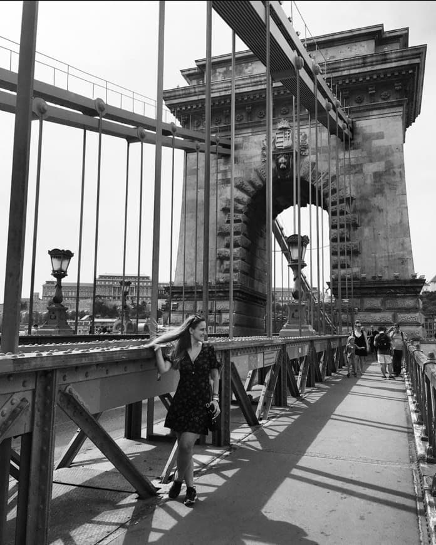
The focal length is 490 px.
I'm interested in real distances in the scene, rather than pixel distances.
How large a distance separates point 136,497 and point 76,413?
1.27 m

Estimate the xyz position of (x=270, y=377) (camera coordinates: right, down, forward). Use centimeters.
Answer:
(76, 152, 713)

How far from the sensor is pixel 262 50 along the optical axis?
28.2ft

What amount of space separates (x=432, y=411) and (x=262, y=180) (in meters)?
16.3

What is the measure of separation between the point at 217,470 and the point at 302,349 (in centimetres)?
539

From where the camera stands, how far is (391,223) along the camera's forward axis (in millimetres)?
17766

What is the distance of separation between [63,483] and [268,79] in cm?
683

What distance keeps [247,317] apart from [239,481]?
53.5 feet

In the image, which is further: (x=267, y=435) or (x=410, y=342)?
(x=410, y=342)

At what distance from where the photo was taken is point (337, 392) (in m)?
9.42

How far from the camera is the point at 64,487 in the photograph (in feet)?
13.0

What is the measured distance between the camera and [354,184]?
61.1ft

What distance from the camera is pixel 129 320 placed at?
16.2 meters

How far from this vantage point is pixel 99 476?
14.0 ft

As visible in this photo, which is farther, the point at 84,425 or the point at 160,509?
the point at 160,509

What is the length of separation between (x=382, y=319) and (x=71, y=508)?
1552cm

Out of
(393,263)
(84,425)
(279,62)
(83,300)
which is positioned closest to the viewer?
(84,425)

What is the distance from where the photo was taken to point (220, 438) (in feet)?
17.0

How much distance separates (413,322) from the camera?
17141 millimetres

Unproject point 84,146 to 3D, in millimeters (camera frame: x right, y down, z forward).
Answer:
(-2689, -2537, 9922)

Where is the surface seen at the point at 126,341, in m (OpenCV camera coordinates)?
(-1.08, 0.82, 5.80)

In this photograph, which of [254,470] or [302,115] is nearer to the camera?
[254,470]

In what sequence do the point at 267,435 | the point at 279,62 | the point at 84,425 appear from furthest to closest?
the point at 279,62 → the point at 267,435 → the point at 84,425
